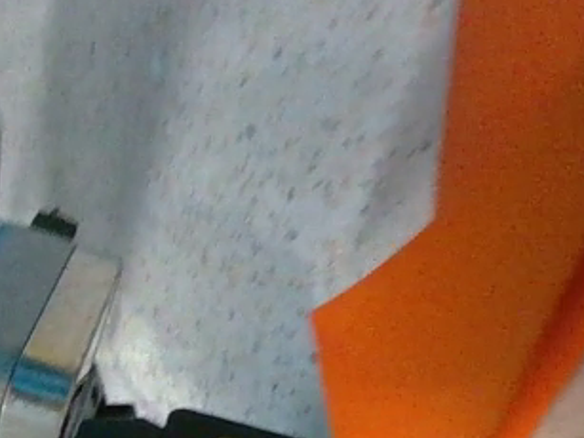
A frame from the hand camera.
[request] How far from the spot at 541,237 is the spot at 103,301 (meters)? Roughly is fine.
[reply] 0.09
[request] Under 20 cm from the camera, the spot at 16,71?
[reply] no
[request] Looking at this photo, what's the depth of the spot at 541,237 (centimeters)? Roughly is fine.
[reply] 15
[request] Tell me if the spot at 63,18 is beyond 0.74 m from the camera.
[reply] no
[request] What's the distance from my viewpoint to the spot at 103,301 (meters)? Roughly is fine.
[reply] 0.13
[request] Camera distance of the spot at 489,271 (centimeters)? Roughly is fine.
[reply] 16
